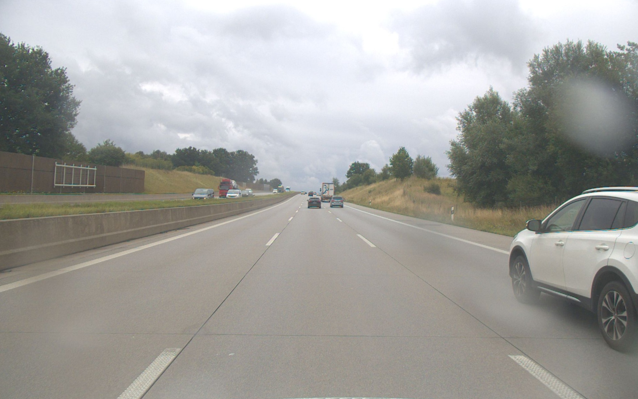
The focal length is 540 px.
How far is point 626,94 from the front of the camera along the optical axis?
33.6 metres

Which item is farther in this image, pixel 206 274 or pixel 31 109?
pixel 31 109

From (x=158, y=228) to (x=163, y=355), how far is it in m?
18.1

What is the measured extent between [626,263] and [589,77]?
34288mm

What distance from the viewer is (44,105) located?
2197 inches

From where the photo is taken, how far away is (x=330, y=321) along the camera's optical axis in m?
6.78

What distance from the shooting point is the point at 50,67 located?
62.1 metres

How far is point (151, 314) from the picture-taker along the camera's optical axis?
282 inches

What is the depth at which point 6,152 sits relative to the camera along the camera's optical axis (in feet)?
178

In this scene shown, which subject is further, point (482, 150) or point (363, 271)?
point (482, 150)

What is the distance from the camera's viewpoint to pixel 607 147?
33964 mm

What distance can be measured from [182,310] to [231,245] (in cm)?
998

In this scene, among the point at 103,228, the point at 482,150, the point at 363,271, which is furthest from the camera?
the point at 482,150

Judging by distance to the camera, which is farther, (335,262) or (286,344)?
(335,262)

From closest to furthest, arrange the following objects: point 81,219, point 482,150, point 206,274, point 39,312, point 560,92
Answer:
point 39,312, point 206,274, point 81,219, point 560,92, point 482,150

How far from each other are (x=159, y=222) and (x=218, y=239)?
4581 millimetres

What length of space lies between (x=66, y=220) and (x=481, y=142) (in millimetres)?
45843

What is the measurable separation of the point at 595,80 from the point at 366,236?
20.8 meters

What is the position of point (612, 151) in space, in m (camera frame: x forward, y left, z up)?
(33.42, -18.17, 2.85)

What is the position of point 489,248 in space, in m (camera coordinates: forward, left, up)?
(17.54, -5.53, -1.52)

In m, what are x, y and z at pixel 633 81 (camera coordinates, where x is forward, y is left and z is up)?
(34.42, -20.09, 7.16)

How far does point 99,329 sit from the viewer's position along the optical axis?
20.7ft

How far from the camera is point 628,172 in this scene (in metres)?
35.2
